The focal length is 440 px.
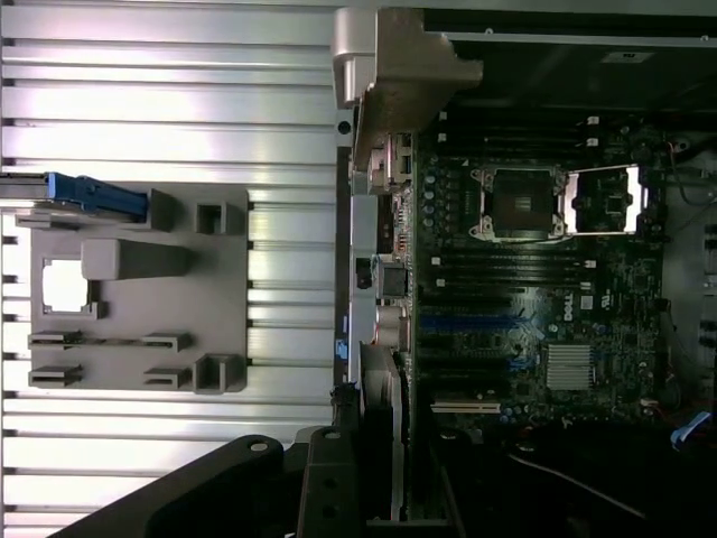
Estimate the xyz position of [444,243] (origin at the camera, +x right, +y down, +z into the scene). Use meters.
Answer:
(0.084, -0.030, 0.429)

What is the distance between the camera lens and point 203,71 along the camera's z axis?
44.3cm

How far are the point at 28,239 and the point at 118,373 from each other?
0.552 feet

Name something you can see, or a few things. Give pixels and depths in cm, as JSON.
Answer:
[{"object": "motherboard", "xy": [538, 291], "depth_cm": 43.1}, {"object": "gpu", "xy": [397, 448], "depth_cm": 12.1}]

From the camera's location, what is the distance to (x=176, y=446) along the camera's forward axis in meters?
0.457

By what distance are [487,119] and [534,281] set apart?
0.539 feet

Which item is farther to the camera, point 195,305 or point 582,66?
point 195,305

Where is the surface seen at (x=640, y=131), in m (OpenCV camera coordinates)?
(0.278, -0.140, 0.429)

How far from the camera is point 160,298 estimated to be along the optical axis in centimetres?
44.6

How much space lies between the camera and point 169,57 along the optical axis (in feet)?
1.454

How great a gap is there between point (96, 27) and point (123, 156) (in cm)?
13.3

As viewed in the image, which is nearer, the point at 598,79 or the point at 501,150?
the point at 598,79

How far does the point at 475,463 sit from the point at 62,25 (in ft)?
1.841

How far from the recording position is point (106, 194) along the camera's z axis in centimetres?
34.1

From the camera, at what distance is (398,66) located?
0.103m

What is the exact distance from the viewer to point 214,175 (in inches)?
17.61

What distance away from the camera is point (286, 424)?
0.455m

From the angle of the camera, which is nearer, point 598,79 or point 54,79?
point 598,79
